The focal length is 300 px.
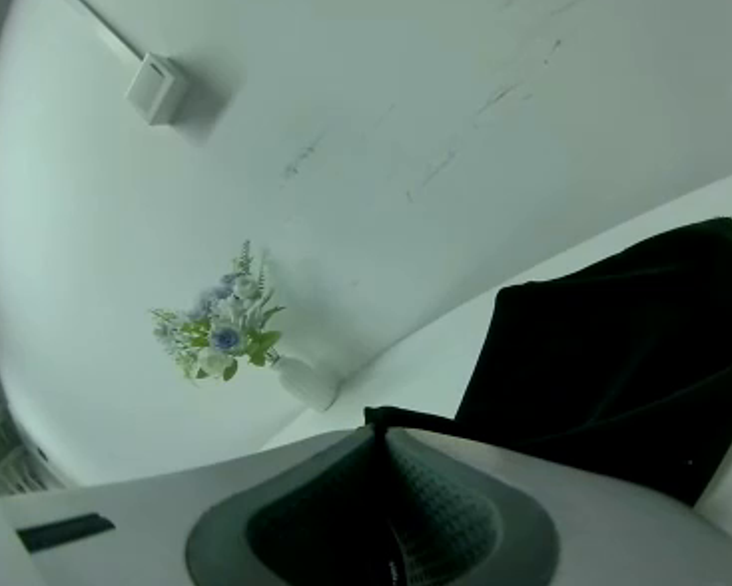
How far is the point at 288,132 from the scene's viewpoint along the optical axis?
1.334 feet

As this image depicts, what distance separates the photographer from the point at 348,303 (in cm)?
50.8

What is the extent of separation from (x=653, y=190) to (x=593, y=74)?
19.5cm

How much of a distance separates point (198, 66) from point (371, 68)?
11.23 inches

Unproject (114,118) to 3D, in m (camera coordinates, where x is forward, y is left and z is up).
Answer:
(0.437, 0.488, 0.328)

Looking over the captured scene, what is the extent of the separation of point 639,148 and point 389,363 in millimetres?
510

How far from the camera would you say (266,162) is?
43.2 cm

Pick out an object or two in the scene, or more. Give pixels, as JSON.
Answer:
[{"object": "black cloth bag", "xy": [635, 353]}]

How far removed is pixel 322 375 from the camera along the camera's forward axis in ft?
1.849

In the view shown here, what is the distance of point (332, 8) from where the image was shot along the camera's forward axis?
0.321 meters

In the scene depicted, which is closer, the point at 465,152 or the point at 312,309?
the point at 465,152

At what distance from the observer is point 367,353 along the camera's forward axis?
0.544m

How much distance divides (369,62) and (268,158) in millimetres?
204

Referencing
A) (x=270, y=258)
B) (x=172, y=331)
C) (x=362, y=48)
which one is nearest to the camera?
(x=362, y=48)

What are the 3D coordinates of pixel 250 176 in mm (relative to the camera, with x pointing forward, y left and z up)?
(444, 184, 183)

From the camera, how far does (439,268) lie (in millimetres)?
452

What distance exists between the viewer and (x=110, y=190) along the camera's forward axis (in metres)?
0.501

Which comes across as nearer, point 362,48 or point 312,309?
point 362,48
